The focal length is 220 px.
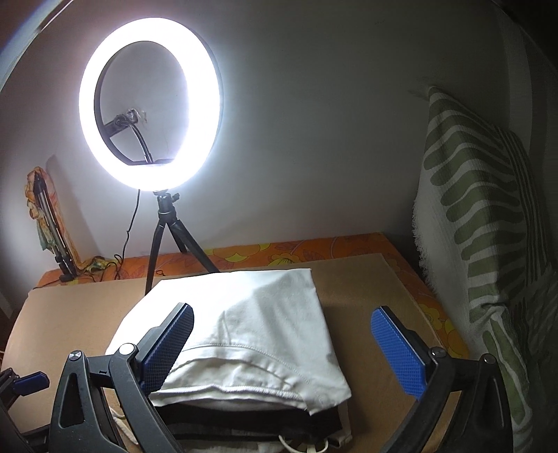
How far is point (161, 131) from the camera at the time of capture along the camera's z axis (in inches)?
12.35

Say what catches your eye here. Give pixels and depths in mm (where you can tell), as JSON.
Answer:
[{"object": "green-striped pillow", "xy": [481, 227]}, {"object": "lit ring light", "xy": [150, 115]}, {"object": "orange floral sheet", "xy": [314, 247], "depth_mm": 501}, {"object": "white garment", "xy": [264, 313], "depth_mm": 231}]

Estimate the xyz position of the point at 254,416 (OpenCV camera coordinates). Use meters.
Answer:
(-0.028, 0.179, 0.162)

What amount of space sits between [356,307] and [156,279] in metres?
0.40

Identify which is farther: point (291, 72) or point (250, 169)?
point (250, 169)

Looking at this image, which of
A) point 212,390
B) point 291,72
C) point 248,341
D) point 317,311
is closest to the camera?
point 212,390

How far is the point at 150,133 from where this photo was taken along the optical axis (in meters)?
0.31

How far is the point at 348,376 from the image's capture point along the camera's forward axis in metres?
0.24

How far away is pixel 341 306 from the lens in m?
0.35

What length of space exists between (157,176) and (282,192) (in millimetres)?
261

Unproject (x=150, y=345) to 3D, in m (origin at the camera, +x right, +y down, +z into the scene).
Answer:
(-0.051, 0.042, 0.065)

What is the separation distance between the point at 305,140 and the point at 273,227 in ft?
0.67

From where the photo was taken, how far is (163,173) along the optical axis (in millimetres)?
262

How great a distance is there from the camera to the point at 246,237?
1.633 ft

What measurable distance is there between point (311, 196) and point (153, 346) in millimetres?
440

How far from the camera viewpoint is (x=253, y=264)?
17.82 inches

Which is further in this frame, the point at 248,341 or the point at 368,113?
the point at 368,113

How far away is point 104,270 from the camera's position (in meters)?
0.42
